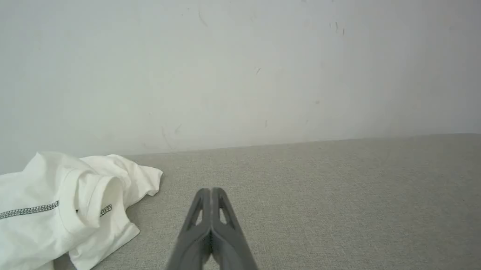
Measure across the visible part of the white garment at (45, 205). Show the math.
Real size ≈ 13.5 cm
Endpoints: (26, 165), (76, 268)
Apparent size = √((76 − 26)² + (268 − 165)²) = 114 px
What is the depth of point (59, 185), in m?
0.263
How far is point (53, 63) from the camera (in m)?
0.479
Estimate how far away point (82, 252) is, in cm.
23.3
